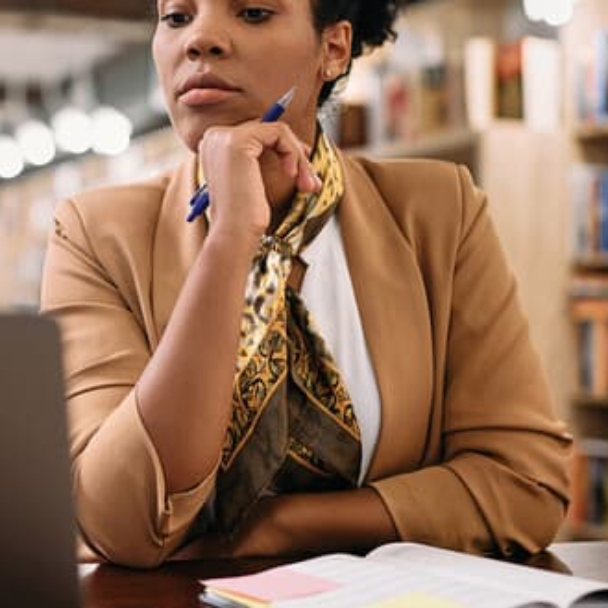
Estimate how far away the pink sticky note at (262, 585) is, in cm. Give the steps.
Edge pixels: (209, 602), (330, 580)
Actual size ≈ 10.5 cm
Size in pixels = √((330 − 209)² + (602 − 580)²) = 123 px
Focal length ≈ 1300 px
Depth = focal length × actual size ÷ size in pixels = 1300 × 10.5 ÷ 123 = 111.0 cm
